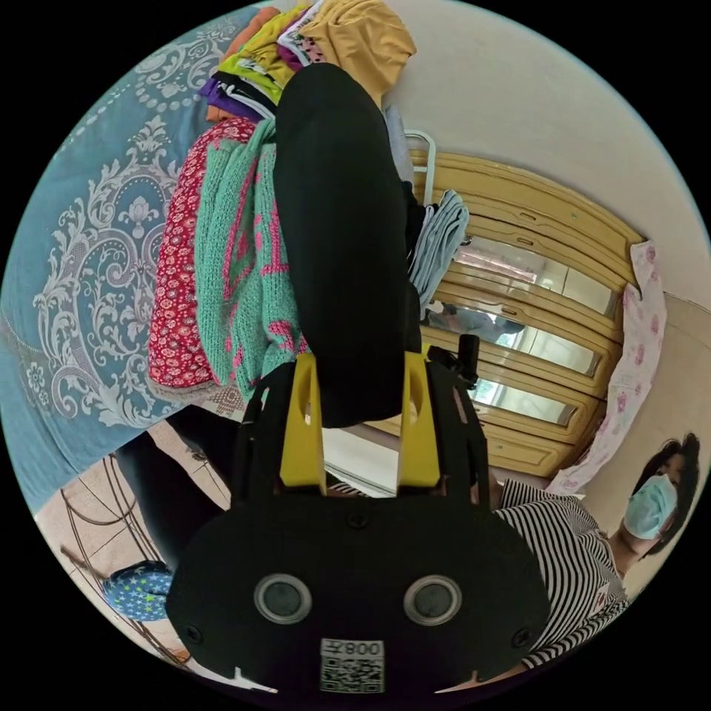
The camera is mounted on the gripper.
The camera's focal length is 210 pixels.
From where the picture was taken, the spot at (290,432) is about 3 inches away.
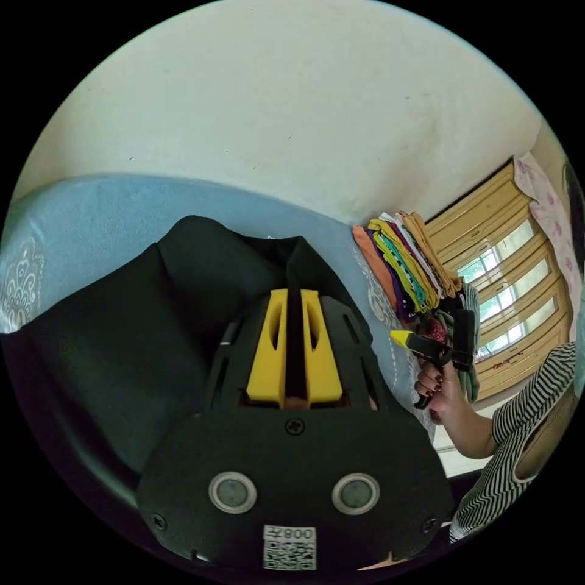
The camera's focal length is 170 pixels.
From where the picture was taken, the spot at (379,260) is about 26 inches away.
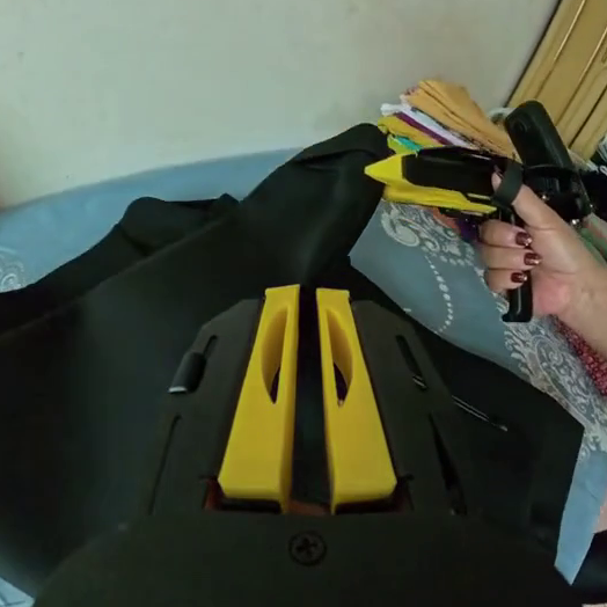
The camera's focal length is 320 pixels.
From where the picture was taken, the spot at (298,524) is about 2 inches away.
